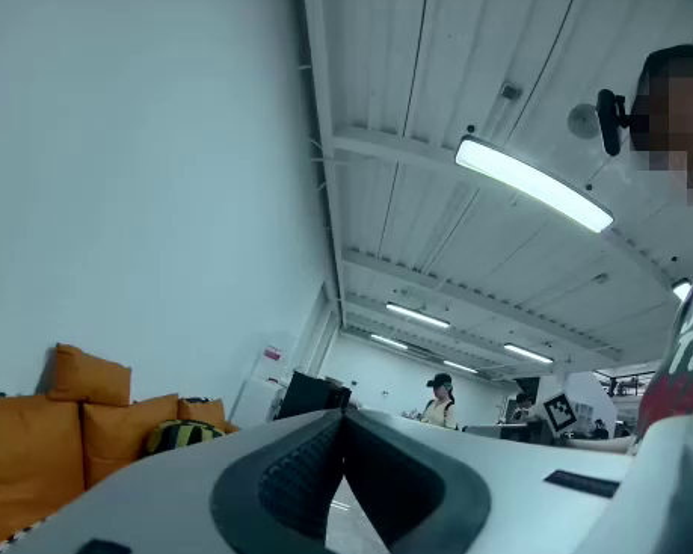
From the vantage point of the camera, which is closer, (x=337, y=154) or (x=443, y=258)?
(x=337, y=154)

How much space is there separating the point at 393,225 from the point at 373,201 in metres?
0.366

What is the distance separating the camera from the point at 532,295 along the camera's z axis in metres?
2.337

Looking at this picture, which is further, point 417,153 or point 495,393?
point 495,393

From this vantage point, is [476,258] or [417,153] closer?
[417,153]

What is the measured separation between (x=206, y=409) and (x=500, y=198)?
2.583 meters

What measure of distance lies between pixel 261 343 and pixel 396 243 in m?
1.905

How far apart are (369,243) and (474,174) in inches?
67.38

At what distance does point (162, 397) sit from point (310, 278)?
195.0cm

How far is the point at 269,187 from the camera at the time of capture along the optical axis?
1.463 meters

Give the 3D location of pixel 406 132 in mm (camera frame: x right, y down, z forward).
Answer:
(457, -1113, 1584)

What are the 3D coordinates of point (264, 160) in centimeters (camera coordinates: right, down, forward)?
(-50.6, -73.9, 132.5)

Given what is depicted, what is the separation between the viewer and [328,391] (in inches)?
63.10

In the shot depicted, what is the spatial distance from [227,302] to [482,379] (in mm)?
4610

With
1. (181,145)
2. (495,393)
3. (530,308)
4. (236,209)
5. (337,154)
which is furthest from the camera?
(495,393)

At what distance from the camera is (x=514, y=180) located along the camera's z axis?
3.917 feet

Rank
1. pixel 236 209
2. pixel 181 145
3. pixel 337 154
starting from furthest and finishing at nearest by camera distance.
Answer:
pixel 337 154, pixel 236 209, pixel 181 145

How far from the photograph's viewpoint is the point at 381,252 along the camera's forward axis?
10.012 ft

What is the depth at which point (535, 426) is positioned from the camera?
27.8 cm

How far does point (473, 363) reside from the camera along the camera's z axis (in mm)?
3829

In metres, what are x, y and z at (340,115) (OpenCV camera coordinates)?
(-0.045, -1.307, 1.659)

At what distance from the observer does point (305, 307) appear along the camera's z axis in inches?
106.39

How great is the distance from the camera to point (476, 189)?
175.0 centimetres
